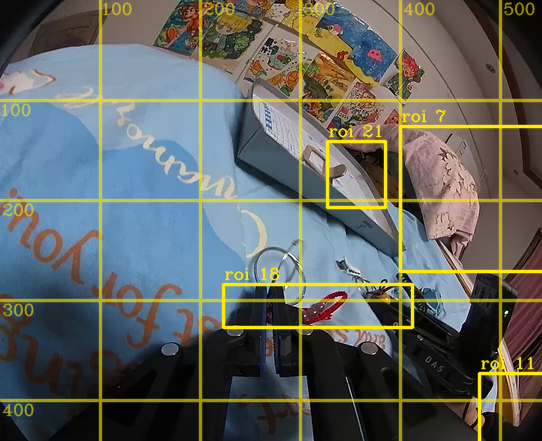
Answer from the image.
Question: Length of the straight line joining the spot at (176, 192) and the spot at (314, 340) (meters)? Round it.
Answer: approximately 0.10m

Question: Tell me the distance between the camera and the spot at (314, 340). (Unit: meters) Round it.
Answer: approximately 0.07m

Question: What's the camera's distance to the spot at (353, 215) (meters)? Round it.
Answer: approximately 0.23m

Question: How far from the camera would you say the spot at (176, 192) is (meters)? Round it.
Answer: approximately 0.10m

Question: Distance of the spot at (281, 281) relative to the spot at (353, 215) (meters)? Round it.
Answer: approximately 0.14m

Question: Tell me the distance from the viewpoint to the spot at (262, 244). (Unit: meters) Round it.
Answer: approximately 0.14m

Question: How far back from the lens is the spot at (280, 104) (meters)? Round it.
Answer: approximately 0.33m

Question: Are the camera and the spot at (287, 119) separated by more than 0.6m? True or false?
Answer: false

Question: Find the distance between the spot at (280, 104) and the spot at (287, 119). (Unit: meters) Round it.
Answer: approximately 0.04m

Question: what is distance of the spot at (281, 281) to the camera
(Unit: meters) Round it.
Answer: approximately 0.13m

